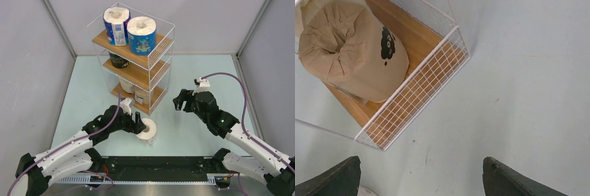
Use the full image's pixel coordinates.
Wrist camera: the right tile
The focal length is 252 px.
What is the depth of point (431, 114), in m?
0.36
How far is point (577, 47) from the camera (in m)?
0.31
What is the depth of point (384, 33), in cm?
30.6
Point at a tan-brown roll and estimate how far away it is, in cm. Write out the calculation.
Location: (352, 49)
Endpoints: (328, 83), (380, 23)
Span in pixels = sqrt((380 - 328)^2 + (83 - 23)^2) = 79 px
Physical span ≈ 9.5 cm
Distance = focal length * physical span / span in pixels = 252 * 9.5 / 79 = 30.3 cm
